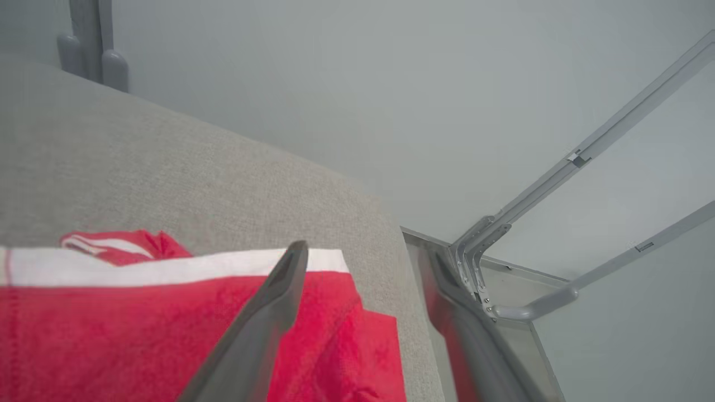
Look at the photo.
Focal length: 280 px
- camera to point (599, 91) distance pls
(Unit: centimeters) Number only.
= 55.9
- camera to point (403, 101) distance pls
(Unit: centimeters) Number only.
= 57.1
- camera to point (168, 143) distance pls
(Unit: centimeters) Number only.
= 25.3
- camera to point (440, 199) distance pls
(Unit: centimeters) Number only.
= 77.6
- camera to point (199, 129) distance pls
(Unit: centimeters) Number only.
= 29.1
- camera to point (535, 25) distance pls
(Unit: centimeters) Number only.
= 47.4
